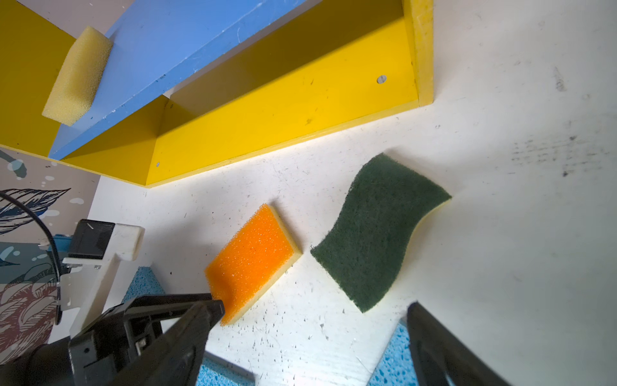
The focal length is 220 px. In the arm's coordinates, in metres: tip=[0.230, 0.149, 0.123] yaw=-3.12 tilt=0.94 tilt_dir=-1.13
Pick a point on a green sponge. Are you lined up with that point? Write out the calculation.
Green sponge: at (393, 196)
Going straight down, the gripper lands at: (365, 300)
Offset right in the picture ≈ 0.031 m
Offset up in the picture ≈ 0.074 m
Picture right, in the arm's axes = (cos(yaw), sin(yaw)) = (cos(-3.12), sin(-3.12)) = (-1.000, -0.022)
Picture up, in the arm's axes = (-sin(yaw), cos(yaw)) = (0.022, -1.000)
Move = offset right × picture right + offset up × picture up = 0.031 × (-1.000, -0.022) + 0.074 × (0.022, -1.000) = (-0.029, -0.075) m
Goal = tip + move = (0.230, 0.149) + (-0.029, -0.075) = (0.201, 0.074) m
Distance to move = √((-0.029)² + (-0.075)²) = 0.080 m
Lined up (within 0.02 m)? 0.080 ≥ 0.02, so no
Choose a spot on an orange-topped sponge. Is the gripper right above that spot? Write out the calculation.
Orange-topped sponge: at (260, 252)
Going straight down, the gripper lands at: (365, 300)
Offset right in the picture ≈ -0.113 m
Offset up in the picture ≈ 0.038 m
Picture right, in the arm's axes = (cos(yaw), sin(yaw)) = (cos(-3.12), sin(-3.12)) = (-1.000, -0.022)
Picture up, in the arm's axes = (-sin(yaw), cos(yaw)) = (0.022, -1.000)
Move = offset right × picture right + offset up × picture up = -0.113 × (-1.000, -0.022) + 0.038 × (0.022, -1.000) = (0.114, -0.036) m
Goal = tip + move = (0.230, 0.149) + (0.114, -0.036) = (0.344, 0.113) m
Distance to move = √(0.114² + (-0.036)²) = 0.120 m
Lined up (within 0.02 m)? 0.120 ≥ 0.02, so no
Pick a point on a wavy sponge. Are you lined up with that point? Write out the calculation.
Wavy sponge: at (76, 86)
Going straight down, the gripper lands at: (365, 300)
Offset right in the picture ≈ -0.293 m
Offset up in the picture ≈ 0.213 m
Picture right, in the arm's axes = (cos(yaw), sin(yaw)) = (cos(-3.12), sin(-3.12)) = (-1.000, -0.022)
Picture up, in the arm's axes = (-sin(yaw), cos(yaw)) = (0.022, -1.000)
Move = offset right × picture right + offset up × picture up = -0.293 × (-1.000, -0.022) + 0.213 × (0.022, -1.000) = (0.298, -0.207) m
Goal = tip + move = (0.230, 0.149) + (0.298, -0.207) = (0.528, -0.058) m
Distance to move = √(0.298² + (-0.207)²) = 0.363 m
Lined up (within 0.02 m)? 0.363 ≥ 0.02, so no
